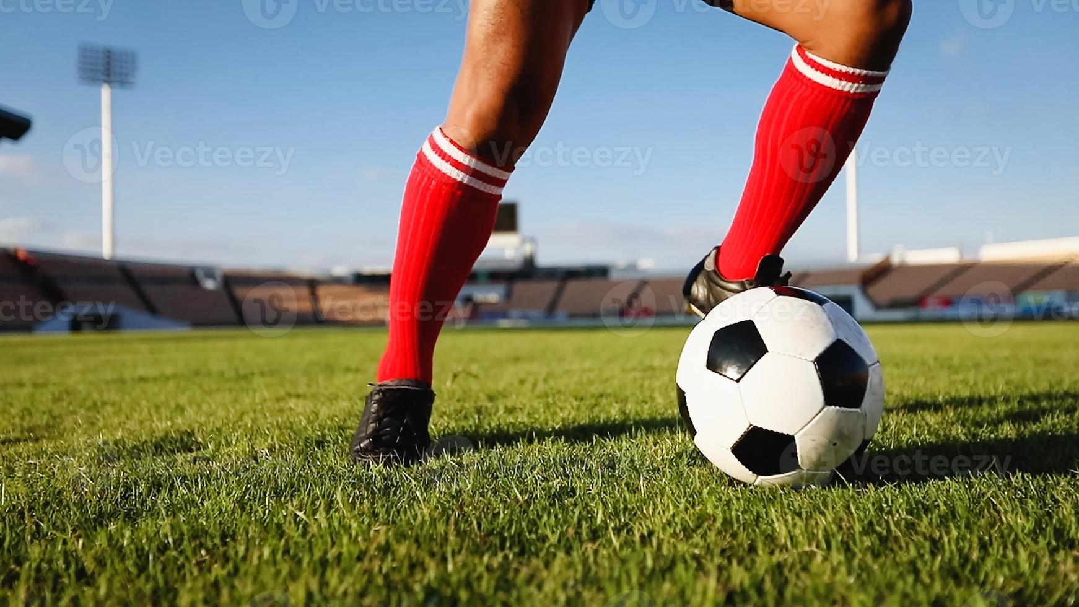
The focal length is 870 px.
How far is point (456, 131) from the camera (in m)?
0.97
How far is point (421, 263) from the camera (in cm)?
100.8
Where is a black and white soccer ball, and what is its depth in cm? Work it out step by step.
Position in the image: (780, 386)
Edge pixels: (681, 358), (879, 416)
Span in pixels = √((879 - 681)² + (416 - 358)²) = 206 px
Physical span ≈ 21.3 cm
Depth = focal length · physical span / span in pixels = 870 · 21.3 / 206 = 90.0 cm
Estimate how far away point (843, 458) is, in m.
0.88
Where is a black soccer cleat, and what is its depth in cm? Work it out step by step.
Position in the image: (722, 288)
Edge pixels: (682, 292), (789, 272)
Span in pixels = √((789 - 682)² + (292 - 272)²) = 109 px
Physical span ≈ 14.0 cm
Depth = focal length · physical span / span in pixels = 870 · 14.0 / 109 = 111.7 cm
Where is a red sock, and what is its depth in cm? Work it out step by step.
Position in the image: (436, 249)
Edge pixels: (399, 378), (464, 150)
Span in pixels = √((464 - 399)² + (378 - 150)²) = 237 px
Physical span ≈ 27.5 cm
Depth = focal length · physical span / span in pixels = 870 · 27.5 / 237 = 100.9 cm
